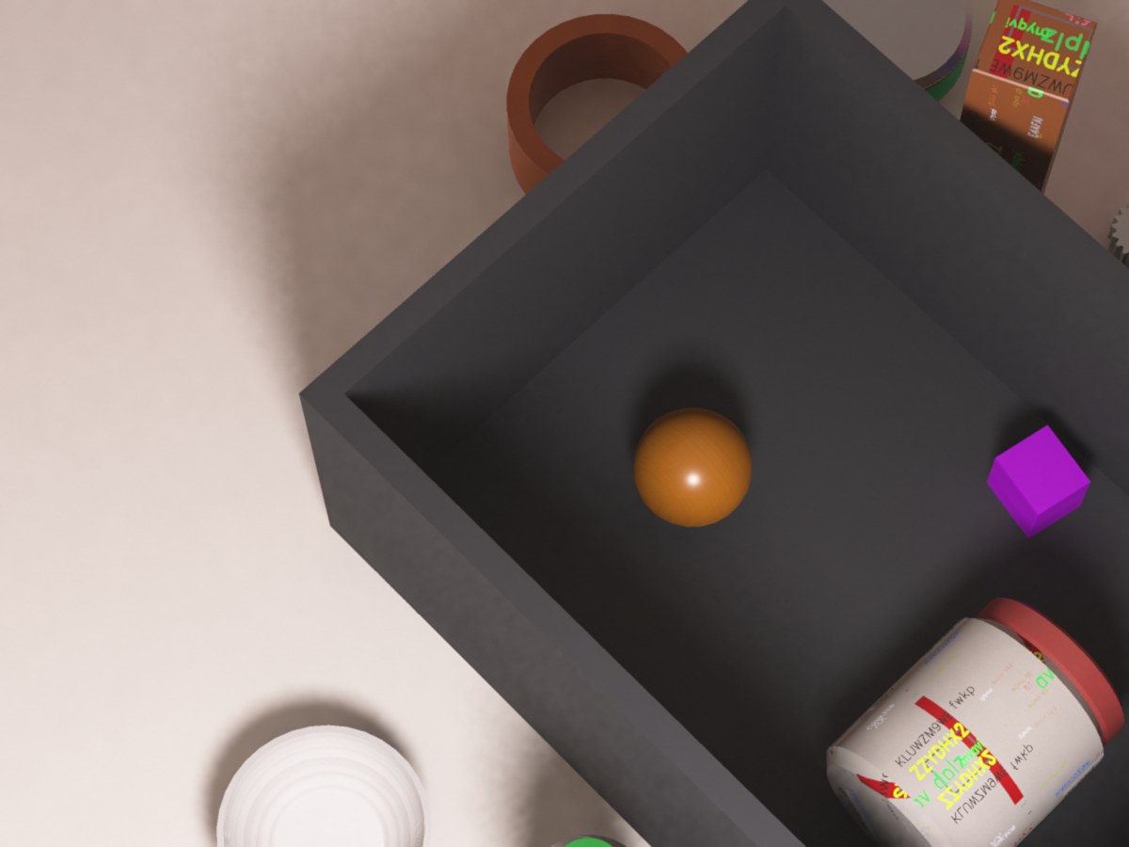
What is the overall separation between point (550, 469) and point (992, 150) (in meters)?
0.27

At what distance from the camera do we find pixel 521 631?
4.318 feet

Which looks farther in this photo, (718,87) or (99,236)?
(99,236)

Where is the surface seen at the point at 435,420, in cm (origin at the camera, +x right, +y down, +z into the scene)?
(-6.1, -0.2, 144.4)

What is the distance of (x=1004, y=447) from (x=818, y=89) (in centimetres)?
20.2

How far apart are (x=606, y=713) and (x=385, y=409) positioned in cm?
18.2

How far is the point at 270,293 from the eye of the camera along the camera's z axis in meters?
1.53

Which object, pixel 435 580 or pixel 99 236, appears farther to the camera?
pixel 99 236

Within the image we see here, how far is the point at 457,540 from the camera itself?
4.273ft

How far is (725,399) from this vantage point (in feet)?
4.94

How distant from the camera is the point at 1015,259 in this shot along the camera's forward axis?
1.40 m

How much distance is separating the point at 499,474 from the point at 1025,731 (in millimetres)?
294

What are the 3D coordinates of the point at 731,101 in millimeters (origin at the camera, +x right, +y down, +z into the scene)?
(78, -150, 1435)

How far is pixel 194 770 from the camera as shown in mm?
1442

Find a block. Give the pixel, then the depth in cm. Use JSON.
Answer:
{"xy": [1038, 481], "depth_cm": 145.2}

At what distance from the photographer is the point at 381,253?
5.048ft

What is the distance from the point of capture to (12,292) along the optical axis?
153.3cm

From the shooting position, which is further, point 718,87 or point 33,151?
point 33,151
